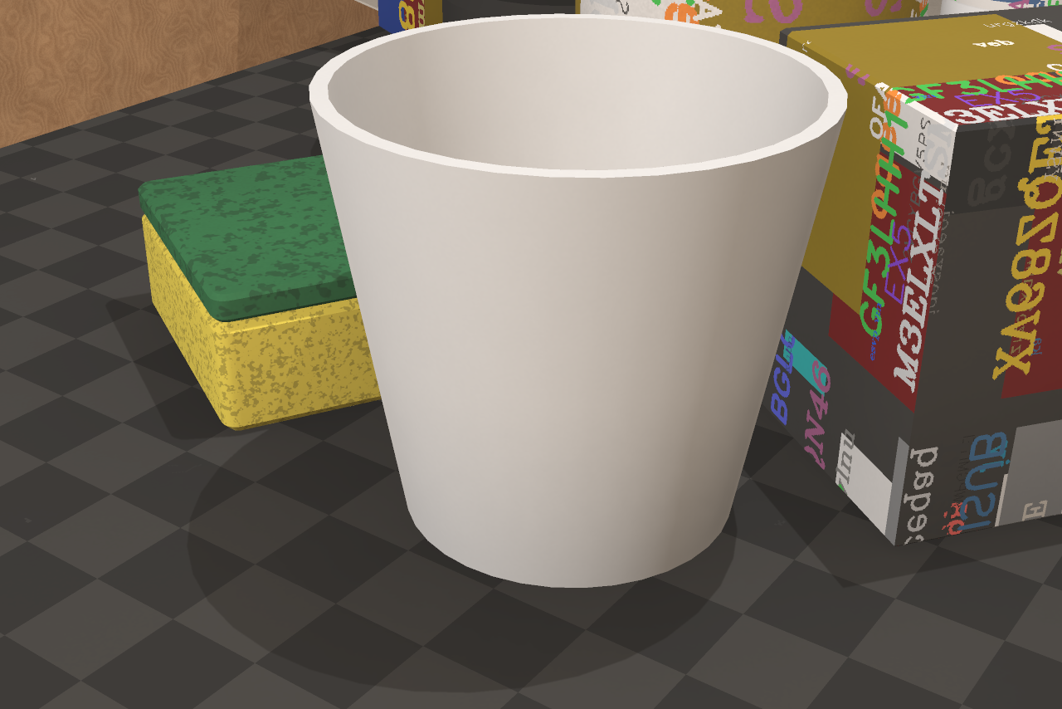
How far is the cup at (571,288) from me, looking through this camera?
212 mm.
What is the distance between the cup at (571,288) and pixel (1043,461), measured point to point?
102 mm.
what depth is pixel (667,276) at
213 mm.
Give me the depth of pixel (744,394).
240 mm.
